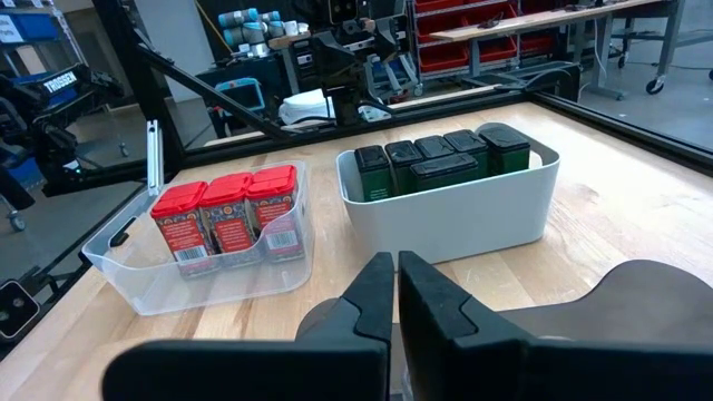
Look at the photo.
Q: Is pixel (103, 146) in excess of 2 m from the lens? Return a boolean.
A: True
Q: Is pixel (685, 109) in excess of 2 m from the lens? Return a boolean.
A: True
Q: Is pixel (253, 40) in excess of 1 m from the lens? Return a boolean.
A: True
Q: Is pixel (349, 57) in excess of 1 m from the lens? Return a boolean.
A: False
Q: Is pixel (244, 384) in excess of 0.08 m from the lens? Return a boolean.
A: False
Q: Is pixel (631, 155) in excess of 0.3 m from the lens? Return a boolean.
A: True
